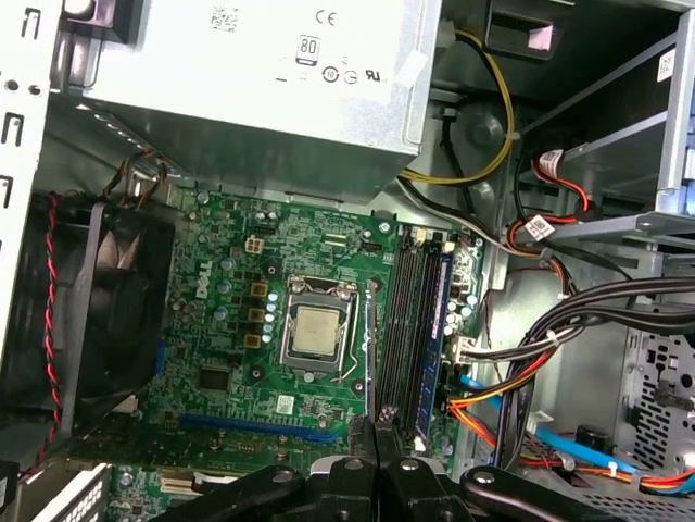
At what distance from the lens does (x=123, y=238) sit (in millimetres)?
201

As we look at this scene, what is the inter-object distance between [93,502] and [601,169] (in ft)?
1.285

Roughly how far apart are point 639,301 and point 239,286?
0.914 ft

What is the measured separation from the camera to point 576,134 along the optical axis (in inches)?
10.26

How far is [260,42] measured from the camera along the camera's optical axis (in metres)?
0.170

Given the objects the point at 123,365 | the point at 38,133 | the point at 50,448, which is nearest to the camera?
the point at 38,133

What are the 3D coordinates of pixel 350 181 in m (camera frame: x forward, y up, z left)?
(0.246, 0.048, -0.001)

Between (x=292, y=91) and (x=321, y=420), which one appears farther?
(x=321, y=420)

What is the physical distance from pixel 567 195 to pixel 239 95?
10.76 inches

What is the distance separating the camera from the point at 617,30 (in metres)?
0.217

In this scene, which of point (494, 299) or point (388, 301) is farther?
point (494, 299)

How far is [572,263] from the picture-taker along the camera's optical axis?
0.313m

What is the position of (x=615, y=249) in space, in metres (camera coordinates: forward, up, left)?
(0.288, 0.011, -0.181)

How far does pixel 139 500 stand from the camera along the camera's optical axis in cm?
30.0

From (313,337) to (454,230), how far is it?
0.132 metres

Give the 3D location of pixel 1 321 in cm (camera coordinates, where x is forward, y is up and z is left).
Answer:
(14.6, -1.9, 11.9)

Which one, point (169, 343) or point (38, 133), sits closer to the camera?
point (38, 133)

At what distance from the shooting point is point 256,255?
12.16 inches

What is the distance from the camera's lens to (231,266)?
0.994 feet

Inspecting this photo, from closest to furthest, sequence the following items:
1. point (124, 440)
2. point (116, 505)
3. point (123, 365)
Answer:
point (123, 365) < point (124, 440) < point (116, 505)

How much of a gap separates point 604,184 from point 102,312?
32.2cm

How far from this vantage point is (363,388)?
1.034ft

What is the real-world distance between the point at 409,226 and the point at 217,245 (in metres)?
0.139
